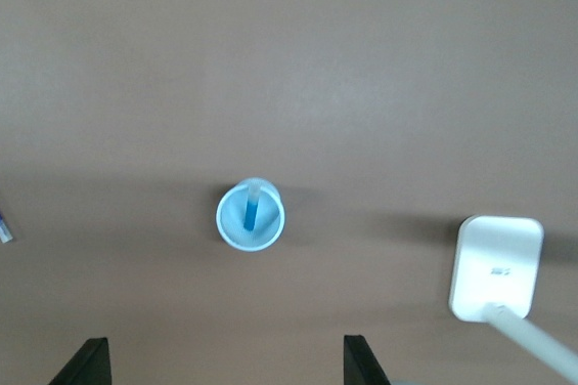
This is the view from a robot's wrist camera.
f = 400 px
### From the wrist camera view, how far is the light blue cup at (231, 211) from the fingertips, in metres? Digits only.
0.425

